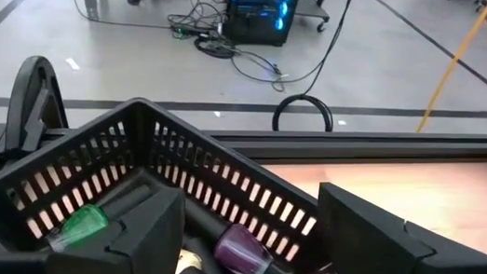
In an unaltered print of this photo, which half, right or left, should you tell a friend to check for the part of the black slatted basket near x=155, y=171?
left
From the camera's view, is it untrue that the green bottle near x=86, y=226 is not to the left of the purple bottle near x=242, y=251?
yes
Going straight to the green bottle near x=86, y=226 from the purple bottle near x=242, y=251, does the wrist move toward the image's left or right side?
left
